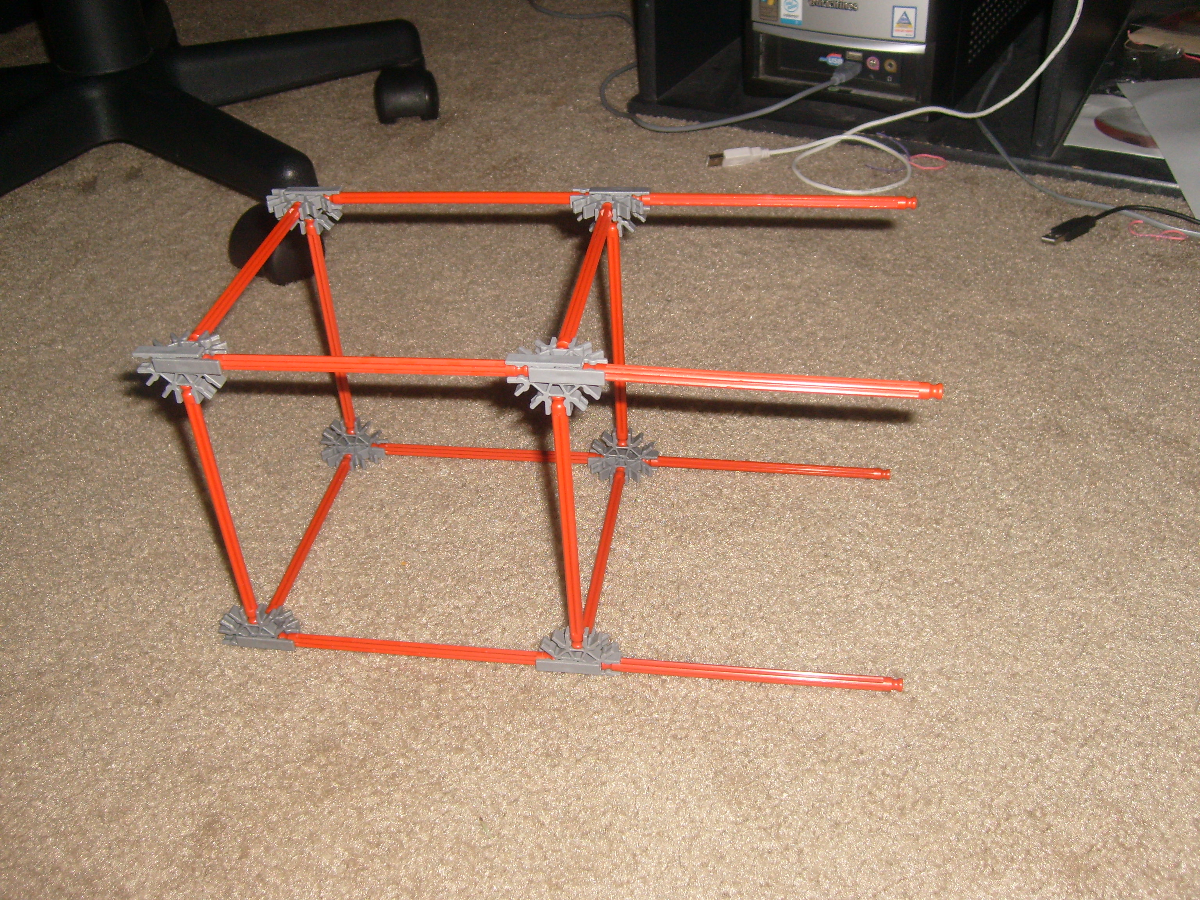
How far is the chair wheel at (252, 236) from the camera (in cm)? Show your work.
Edges: (231, 233), (312, 269)
True size ≈ 6.3 cm
Apparent size = √((312 - 231)² + (269 - 233)²) = 89 px
Focal length ≈ 1210 px
Distance from the camera = focal length × true size / apparent size = 1210 × 6.3 / 89 = 85.7 cm
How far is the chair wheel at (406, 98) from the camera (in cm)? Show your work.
Edges: (373, 95), (438, 95)
True size ≈ 5.8 cm
Apparent size = 438 - 373 = 65 px
Distance from the camera = focal length × true size / apparent size = 1210 × 5.8 / 65 = 108.0 cm
